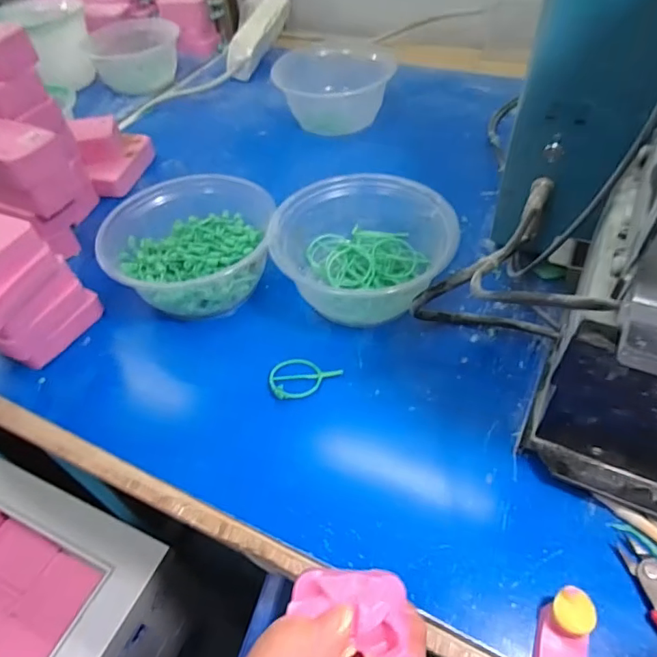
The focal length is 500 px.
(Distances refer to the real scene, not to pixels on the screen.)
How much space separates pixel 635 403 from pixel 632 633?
0.11 meters

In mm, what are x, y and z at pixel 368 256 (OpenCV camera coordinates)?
(31, -56, 391)

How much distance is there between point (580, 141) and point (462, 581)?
10.85 inches

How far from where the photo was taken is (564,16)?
11.07 inches

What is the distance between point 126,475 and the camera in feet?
1.04

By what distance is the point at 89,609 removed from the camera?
40.7 centimetres

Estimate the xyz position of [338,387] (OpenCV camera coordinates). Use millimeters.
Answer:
(7, 41, 347)

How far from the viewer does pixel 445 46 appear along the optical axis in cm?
66.3

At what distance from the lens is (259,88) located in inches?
26.00

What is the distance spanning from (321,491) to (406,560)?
0.06 meters

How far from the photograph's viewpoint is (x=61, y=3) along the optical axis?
27.51 inches

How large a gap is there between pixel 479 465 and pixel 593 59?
24.6 centimetres

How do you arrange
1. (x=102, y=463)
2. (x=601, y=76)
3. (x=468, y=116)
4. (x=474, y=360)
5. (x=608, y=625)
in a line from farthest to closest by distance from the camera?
(x=468, y=116)
(x=474, y=360)
(x=102, y=463)
(x=601, y=76)
(x=608, y=625)

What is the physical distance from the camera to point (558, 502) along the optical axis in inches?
11.24

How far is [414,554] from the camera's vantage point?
274 mm

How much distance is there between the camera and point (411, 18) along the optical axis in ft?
2.44

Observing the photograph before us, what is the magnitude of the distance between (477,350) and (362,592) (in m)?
0.21

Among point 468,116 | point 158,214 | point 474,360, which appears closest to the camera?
point 474,360

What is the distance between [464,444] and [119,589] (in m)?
0.31

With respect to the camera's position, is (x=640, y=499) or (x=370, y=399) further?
(x=370, y=399)

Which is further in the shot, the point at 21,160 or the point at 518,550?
the point at 21,160

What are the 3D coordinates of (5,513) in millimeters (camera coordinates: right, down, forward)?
(-315, 181, 489)

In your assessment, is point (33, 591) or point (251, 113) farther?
point (251, 113)
